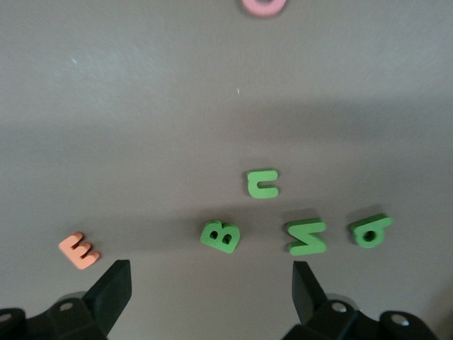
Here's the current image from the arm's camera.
Lateral shift needed to align the end effector with the green N-shaped letter near x=301, y=229?
Right by 7.2 cm

How much reach is still needed along the approach axis to get level with the green N-shaped letter near x=301, y=229?
7.1 cm

